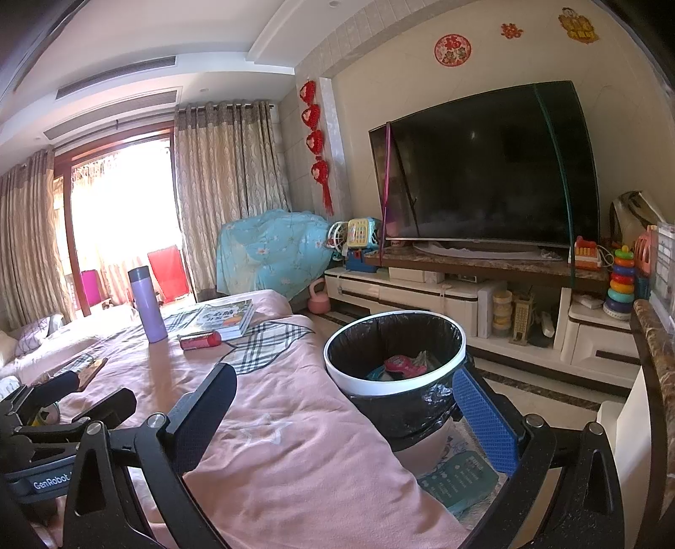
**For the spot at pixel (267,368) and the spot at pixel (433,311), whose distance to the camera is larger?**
The spot at pixel (433,311)

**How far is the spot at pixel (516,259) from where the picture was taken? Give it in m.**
0.902 m

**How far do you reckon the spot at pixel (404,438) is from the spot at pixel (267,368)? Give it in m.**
0.229 m

